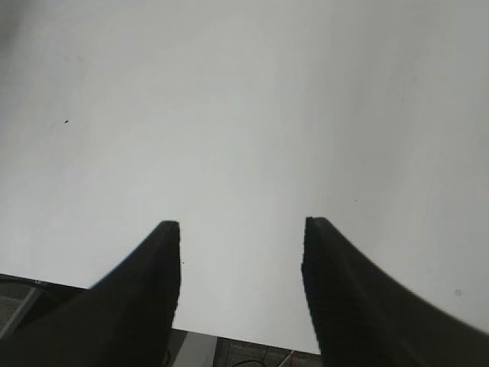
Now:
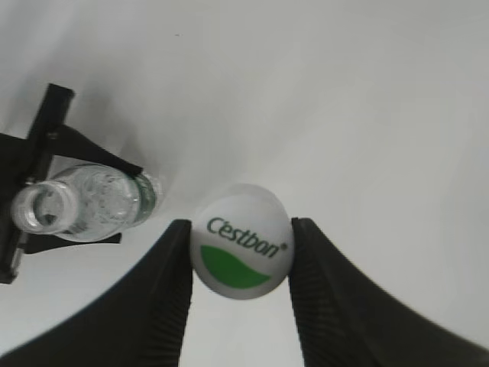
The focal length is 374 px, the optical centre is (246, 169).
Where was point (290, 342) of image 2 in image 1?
[141, 149]
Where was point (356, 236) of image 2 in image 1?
[177, 22]
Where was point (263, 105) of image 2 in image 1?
out of view
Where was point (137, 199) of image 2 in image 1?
out of view
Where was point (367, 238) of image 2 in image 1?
[189, 21]
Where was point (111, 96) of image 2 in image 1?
out of view
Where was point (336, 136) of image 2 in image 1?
out of view
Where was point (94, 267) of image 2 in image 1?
out of view
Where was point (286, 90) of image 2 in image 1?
out of view
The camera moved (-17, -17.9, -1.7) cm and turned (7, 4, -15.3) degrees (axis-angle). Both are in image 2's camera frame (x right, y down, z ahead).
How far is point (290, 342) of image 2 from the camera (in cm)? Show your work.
Same point in image 1: (141, 149)
Lens distortion: small
With the camera's turn undone = (141, 149) rotated by (-7, -4, 15.3) degrees = (116, 163)
Disparity in y = 163 - 342 = -179 px
Pixels from centre = 163 - 169 = -6 px
Depth = (focal length × move down - pixels from centre × move ahead) / disparity = (374 × (-17.9) - (-6) × (-1.7)) / (-179) = (-6694.6 - 10.2) / (-179) = -6704.8 / (-179) = 37.5 cm
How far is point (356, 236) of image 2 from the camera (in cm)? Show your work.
Same point in image 1: (177, 22)
Lens distortion: small
With the camera's turn undone = (177, 22) rotated by (-7, -4, 15.3) degrees = (188, 55)
Disparity in y = 55 - 236 = -181 px
Pixels from centre = 55 - 169 = -114 px
Depth = (focal length × move down - pixels from centre × move ahead) / disparity = (374 × (-17.9) - (-114) × (-1.7)) / (-181) = (-6694.6 - 193.8) / (-181) = -6888.4 / (-181) = 38.1 cm
